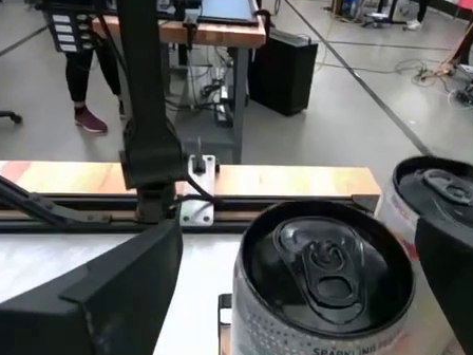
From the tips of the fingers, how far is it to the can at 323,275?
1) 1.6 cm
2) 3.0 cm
1)

